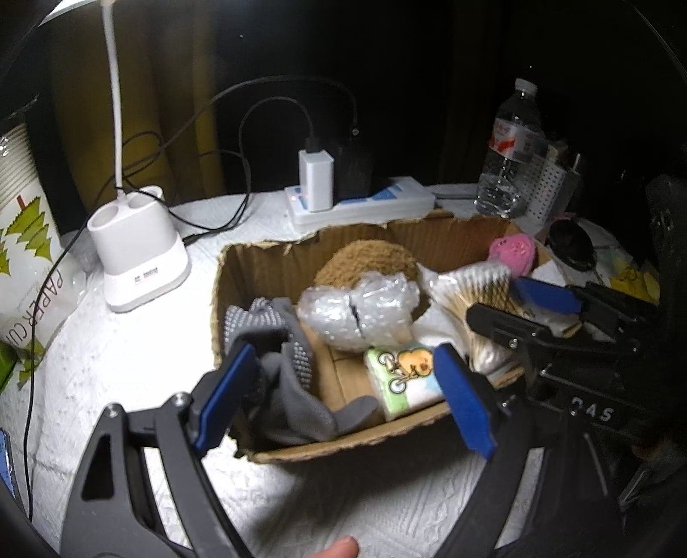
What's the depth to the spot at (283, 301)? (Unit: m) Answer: 0.18 m
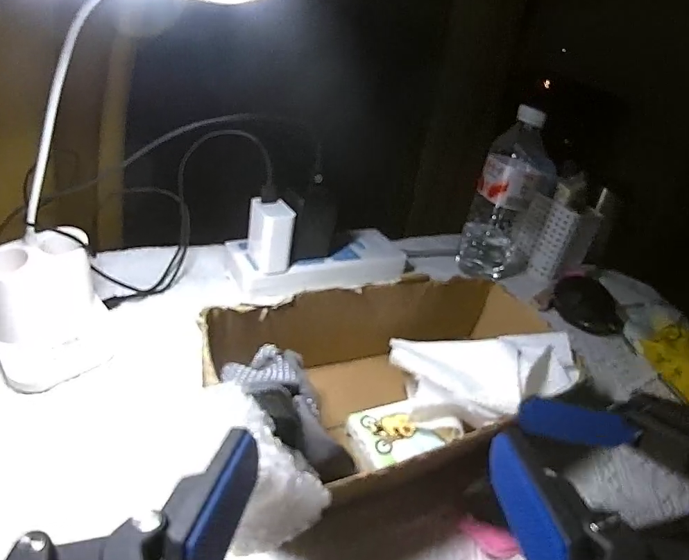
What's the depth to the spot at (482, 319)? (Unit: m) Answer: 0.39 m
